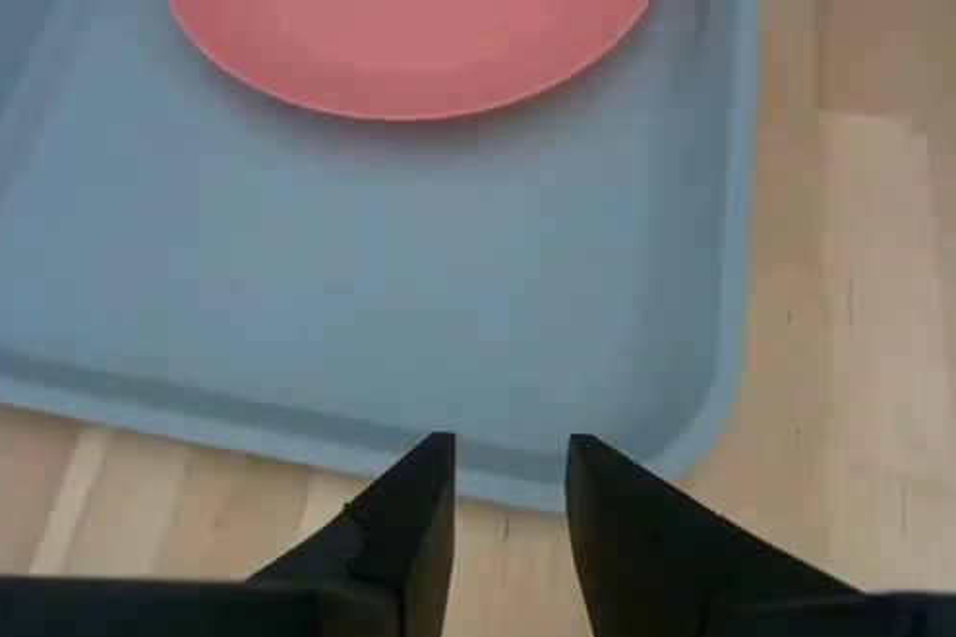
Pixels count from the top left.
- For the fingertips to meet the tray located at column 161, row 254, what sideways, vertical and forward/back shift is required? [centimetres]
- Left: 14.1 cm, then up: 0.2 cm, then forward: 18.0 cm.
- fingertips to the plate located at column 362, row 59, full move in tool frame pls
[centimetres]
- Left: 5.4 cm, then up: 8.7 cm, then forward: 23.4 cm.
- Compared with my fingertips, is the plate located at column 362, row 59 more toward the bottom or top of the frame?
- Top.
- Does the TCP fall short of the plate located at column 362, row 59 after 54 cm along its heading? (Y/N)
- N.
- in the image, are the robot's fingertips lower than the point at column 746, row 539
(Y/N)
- N.
